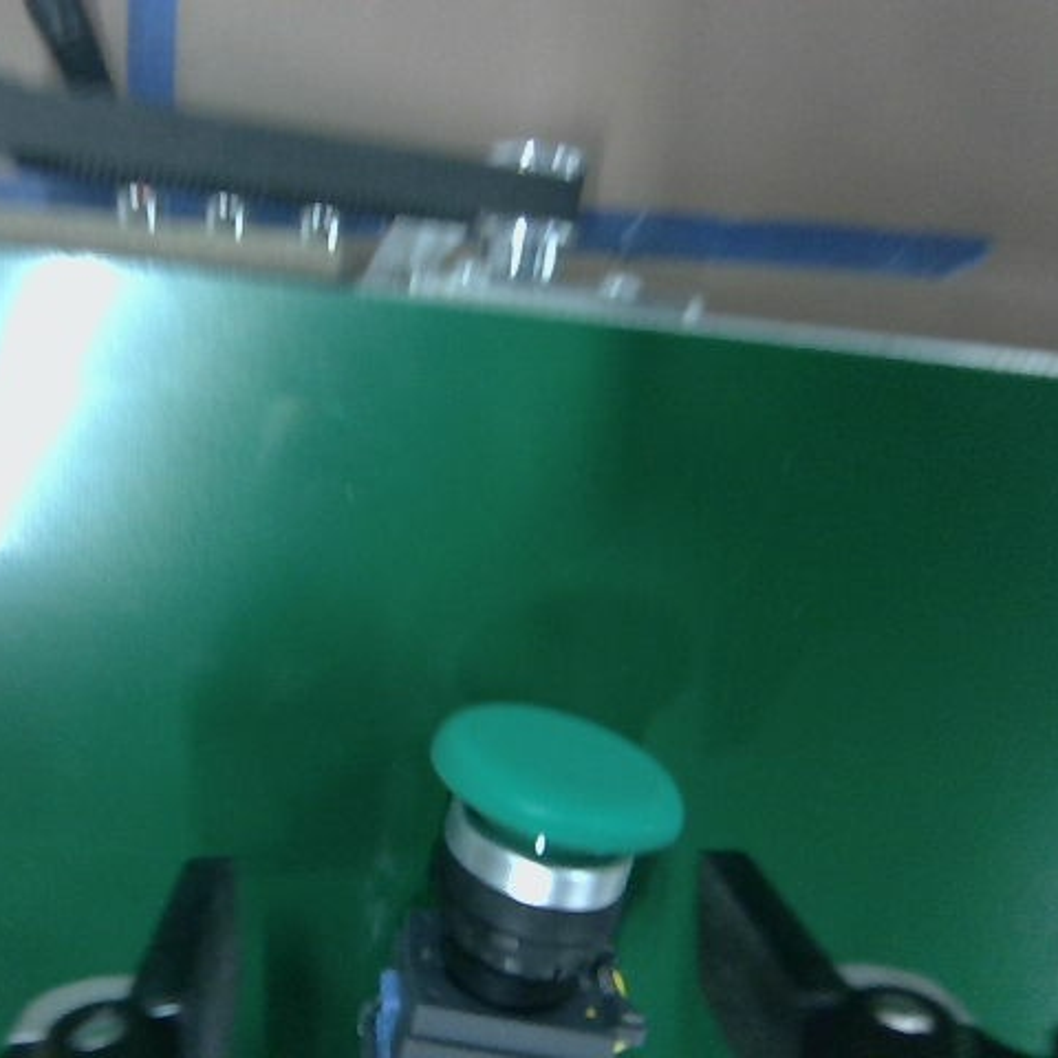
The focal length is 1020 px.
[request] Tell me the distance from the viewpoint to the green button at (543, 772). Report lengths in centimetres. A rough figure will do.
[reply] approx. 15cm
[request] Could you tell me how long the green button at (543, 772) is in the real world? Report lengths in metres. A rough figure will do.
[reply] approx. 0.04m
